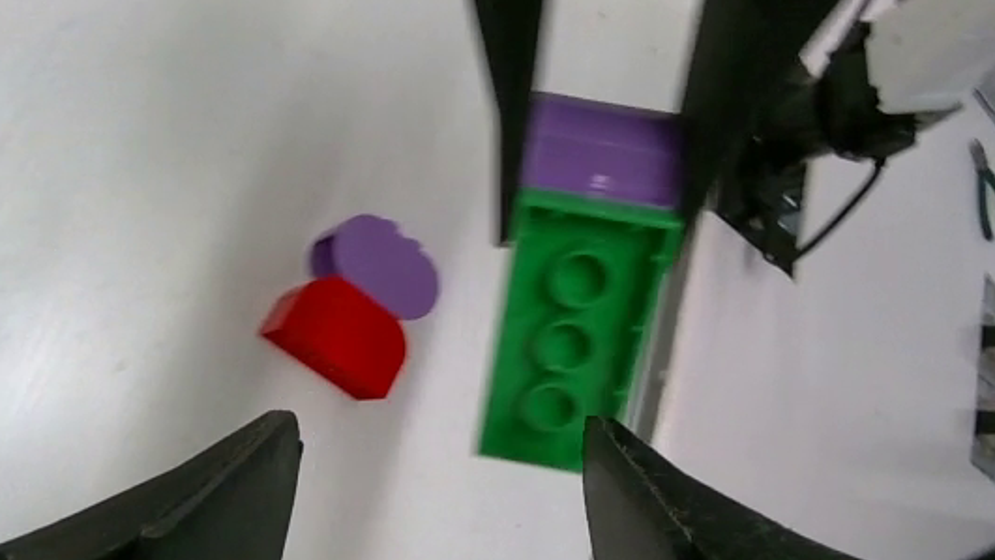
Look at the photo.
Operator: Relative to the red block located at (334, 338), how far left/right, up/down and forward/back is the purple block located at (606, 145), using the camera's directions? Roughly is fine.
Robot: right 9 centimeters, up 4 centimeters, back 19 centimeters
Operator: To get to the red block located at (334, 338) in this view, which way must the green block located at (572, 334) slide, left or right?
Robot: left
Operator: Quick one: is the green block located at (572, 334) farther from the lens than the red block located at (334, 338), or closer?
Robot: closer
